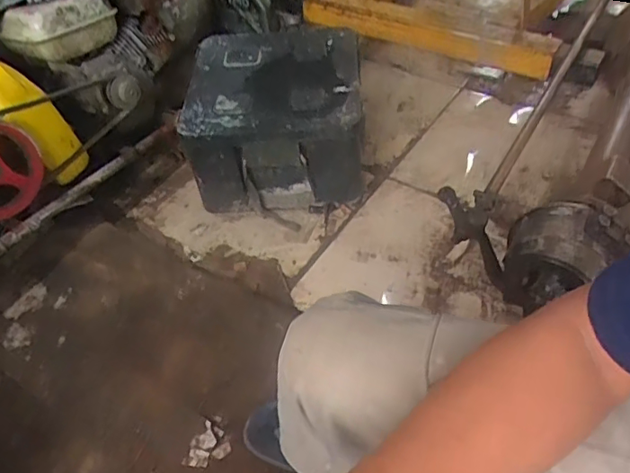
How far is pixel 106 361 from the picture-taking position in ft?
3.14

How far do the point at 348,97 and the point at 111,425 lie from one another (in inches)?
27.68

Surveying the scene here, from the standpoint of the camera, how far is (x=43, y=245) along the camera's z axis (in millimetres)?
1090

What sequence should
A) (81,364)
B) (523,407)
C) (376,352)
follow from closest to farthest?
1. (523,407)
2. (376,352)
3. (81,364)

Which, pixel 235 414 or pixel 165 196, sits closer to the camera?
pixel 235 414

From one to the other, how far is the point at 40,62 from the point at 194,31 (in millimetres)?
571

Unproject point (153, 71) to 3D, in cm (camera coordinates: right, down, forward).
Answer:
(-35.4, -36.1, 117.9)

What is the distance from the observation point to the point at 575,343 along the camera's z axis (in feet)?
1.02

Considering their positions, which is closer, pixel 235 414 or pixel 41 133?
pixel 235 414

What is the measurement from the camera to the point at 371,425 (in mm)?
377

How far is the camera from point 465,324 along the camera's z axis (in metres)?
0.39

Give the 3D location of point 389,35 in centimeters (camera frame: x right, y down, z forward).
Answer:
(16.9, -45.6, 122.3)

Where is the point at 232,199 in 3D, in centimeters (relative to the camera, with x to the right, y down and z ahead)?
(-17.6, -7.9, 114.7)

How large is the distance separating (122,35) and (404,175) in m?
0.67

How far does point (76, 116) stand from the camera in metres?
1.12

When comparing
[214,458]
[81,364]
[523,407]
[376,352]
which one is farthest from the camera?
[81,364]

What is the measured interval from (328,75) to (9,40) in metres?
0.61

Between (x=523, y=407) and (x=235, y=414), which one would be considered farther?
(x=235, y=414)

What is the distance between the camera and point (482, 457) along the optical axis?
0.967 ft

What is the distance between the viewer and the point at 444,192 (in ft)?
3.07

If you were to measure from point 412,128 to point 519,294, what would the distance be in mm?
552

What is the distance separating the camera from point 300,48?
3.589 ft

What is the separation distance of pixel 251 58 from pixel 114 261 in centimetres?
50.3
